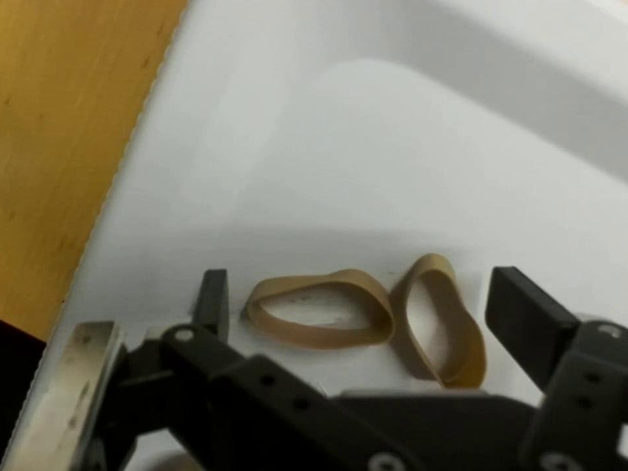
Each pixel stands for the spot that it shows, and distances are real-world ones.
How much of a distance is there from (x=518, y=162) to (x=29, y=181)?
1.028 ft

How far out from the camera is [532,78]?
15.3 centimetres

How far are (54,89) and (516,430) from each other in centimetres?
32.8

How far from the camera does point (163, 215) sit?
165mm

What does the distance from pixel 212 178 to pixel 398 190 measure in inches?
2.49

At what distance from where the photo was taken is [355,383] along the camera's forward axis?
18.9cm

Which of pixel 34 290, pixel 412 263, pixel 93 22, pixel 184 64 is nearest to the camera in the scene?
pixel 184 64

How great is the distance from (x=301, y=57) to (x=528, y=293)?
9.6 cm

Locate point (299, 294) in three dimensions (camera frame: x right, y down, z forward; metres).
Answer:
(-0.005, 0.022, 0.177)

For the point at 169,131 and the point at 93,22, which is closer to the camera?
the point at 169,131

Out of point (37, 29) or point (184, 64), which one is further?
point (37, 29)

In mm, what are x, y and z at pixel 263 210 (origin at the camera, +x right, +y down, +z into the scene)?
(-18, -9, 166)

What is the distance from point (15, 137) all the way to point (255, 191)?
24.5cm

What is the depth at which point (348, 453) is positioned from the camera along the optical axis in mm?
71

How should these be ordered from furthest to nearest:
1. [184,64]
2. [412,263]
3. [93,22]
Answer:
1. [93,22]
2. [412,263]
3. [184,64]

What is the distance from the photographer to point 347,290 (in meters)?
0.175

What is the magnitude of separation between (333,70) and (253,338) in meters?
0.101

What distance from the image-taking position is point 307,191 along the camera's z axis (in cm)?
16.5

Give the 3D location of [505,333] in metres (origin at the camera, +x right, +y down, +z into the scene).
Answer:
(0.058, 0.030, 0.153)

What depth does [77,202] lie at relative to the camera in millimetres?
329

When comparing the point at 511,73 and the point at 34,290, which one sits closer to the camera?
the point at 511,73

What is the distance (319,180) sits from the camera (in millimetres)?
163

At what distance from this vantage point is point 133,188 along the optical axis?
0.162 metres
